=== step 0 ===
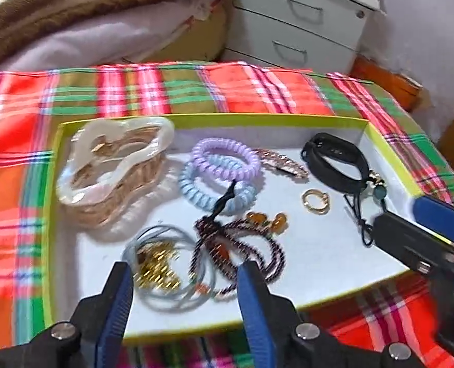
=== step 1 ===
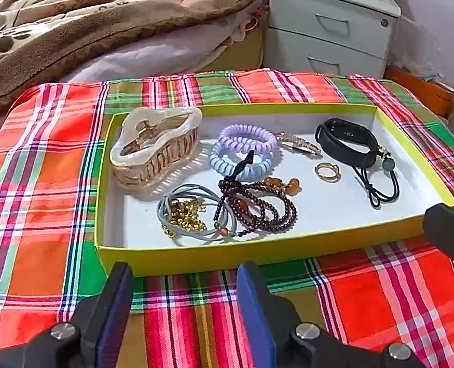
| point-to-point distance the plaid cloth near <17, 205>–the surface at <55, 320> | 0.114 m. |
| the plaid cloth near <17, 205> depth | 0.220 m. |
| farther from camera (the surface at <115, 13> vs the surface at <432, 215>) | The surface at <115, 13>. |
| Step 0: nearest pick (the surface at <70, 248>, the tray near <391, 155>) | The surface at <70, 248>. |
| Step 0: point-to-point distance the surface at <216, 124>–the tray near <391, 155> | 0.165 m. |
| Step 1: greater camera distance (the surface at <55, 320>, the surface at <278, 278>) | The surface at <278, 278>. |
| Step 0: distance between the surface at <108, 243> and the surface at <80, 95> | 0.156 m. |
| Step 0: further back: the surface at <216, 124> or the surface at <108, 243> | The surface at <216, 124>. |
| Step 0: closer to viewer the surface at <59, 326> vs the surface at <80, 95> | The surface at <59, 326>. |
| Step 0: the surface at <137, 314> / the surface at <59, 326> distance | 0.093 m. |
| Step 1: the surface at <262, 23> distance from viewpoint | 0.924 m. |
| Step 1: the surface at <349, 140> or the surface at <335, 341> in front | The surface at <335, 341>. |
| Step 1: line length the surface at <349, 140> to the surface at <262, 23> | 0.764 m. |
